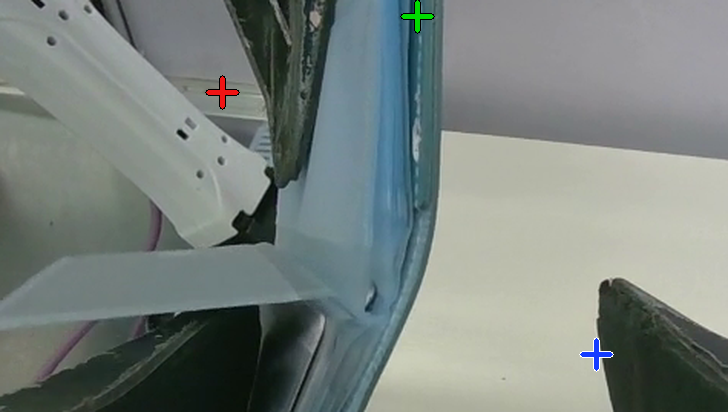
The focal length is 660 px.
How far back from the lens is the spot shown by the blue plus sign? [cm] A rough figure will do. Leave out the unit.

53

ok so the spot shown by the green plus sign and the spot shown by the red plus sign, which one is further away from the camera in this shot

spot shown by the red plus sign

